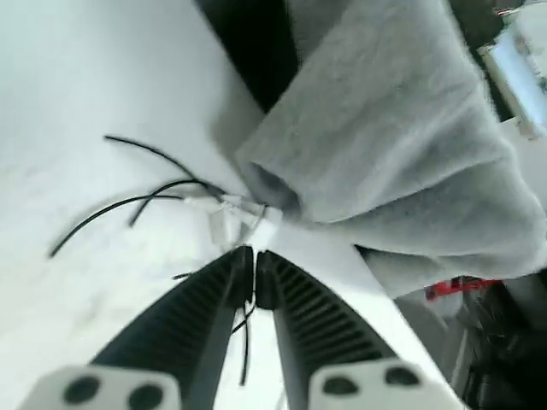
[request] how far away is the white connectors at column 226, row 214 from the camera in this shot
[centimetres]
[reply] 39.1
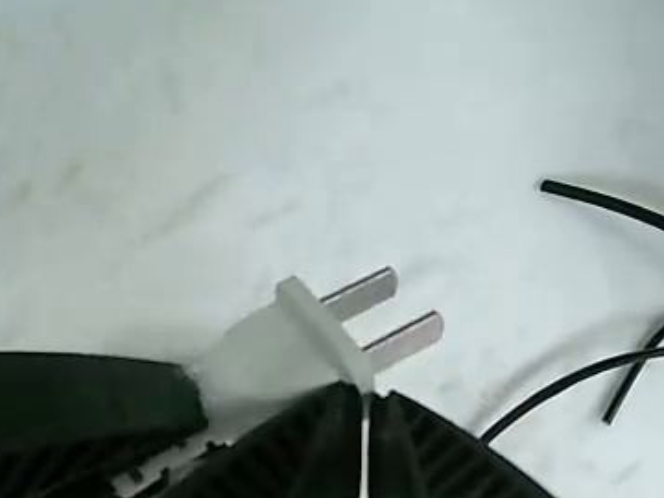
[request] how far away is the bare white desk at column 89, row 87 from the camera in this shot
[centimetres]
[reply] 30.3
